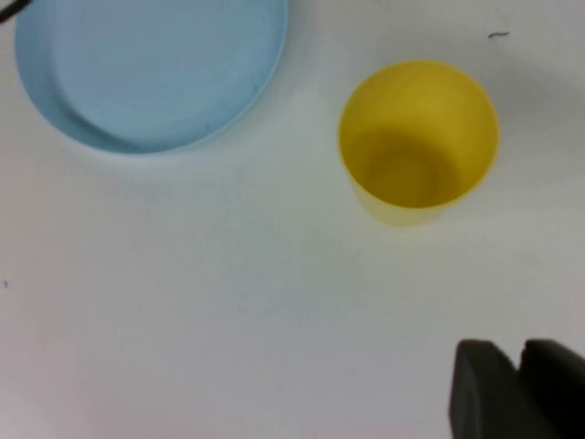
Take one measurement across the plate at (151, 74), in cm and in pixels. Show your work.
Real size: about 17.6 cm
Edge pixels: (20, 76), (271, 76)
Apparent size = 271 - 20 = 251 px
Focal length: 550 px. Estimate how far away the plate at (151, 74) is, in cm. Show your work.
Distance from the camera = focal length * real size / apparent size = 550 * 17.6 / 251 = 38.6 cm
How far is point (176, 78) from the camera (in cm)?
39.8
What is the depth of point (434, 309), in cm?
34.9
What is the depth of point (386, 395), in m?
0.34
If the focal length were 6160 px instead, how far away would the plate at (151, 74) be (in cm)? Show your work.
Distance from the camera = focal length * real size / apparent size = 6160 * 17.6 / 251 = 431.9 cm
